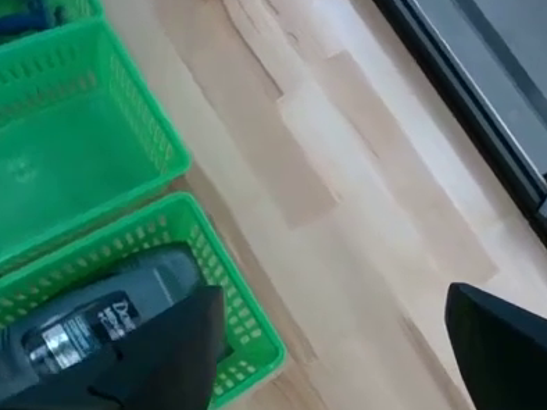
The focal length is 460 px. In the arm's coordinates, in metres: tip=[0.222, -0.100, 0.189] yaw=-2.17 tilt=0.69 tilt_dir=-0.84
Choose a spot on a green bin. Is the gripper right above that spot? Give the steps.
Green bin: at (20, 139)
Going straight down, the gripper lands at: (269, 350)
Offset right in the picture: about -0.162 m
Offset up in the picture: about 0.131 m
Picture right, in the arm's axes = (cos(yaw), sin(yaw)) = (cos(-2.17), sin(-2.17)) = (-0.564, -0.826)
Picture up, in the arm's axes = (-sin(yaw), cos(yaw)) = (0.826, -0.564)
Move = offset right * picture right + offset up * picture up = -0.162 * (-0.564, -0.826) + 0.131 * (0.826, -0.564) = (0.200, 0.060) m
Goal = tip + move = (0.222, -0.100) + (0.200, 0.060) = (0.422, -0.040) m
Distance to move = sqrt(0.200^2 + 0.060^2) = 0.209 m
Lined up (within 0.02 m)? 0.209 >= 0.02, so no
